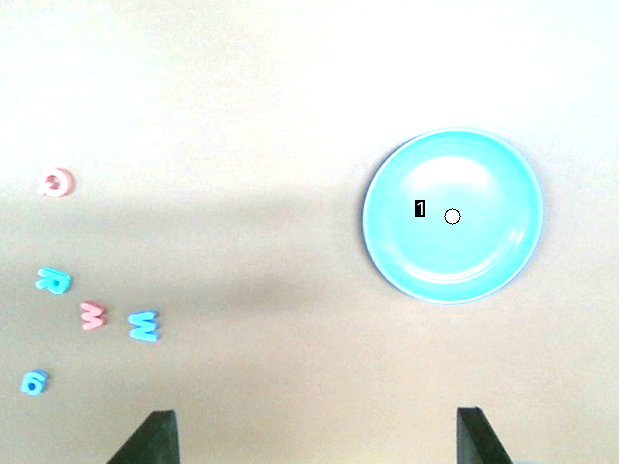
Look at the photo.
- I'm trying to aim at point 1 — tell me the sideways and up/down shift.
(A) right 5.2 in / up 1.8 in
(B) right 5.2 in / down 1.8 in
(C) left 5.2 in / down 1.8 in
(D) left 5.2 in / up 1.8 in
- (A) right 5.2 in / up 1.8 in
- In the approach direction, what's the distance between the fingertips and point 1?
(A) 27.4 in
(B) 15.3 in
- (B) 15.3 in
